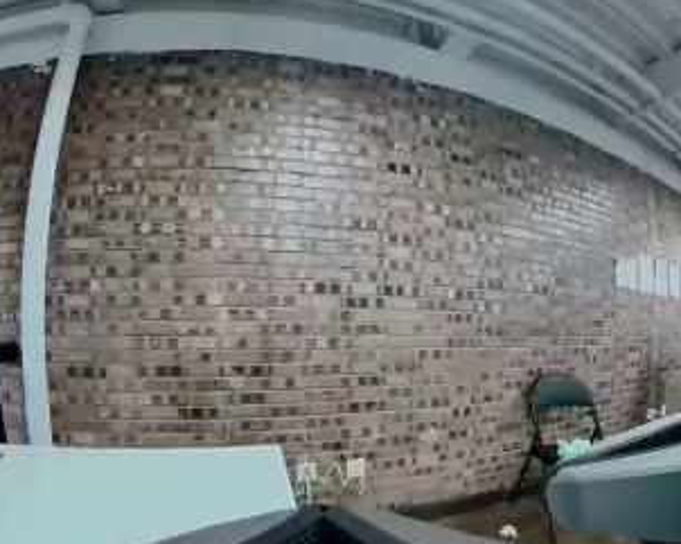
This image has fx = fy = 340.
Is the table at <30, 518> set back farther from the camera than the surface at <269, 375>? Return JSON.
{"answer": false}

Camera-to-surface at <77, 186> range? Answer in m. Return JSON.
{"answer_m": 1.25}

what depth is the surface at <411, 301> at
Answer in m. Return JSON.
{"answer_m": 1.59}

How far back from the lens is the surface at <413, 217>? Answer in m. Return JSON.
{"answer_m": 1.65}

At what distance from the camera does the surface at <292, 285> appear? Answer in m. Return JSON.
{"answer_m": 1.45}

